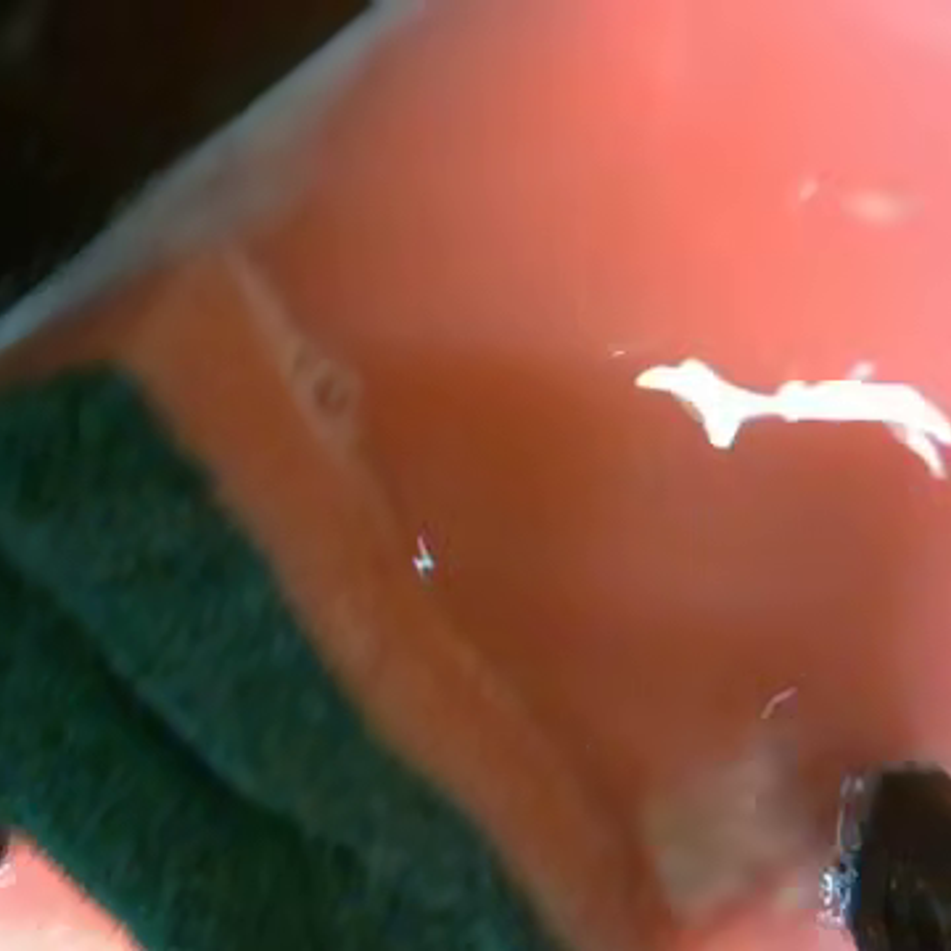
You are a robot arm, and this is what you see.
Question: Hey, is the green sponge at <77, 664> within 0.9 inches of your fingertips right now?
Answer: no

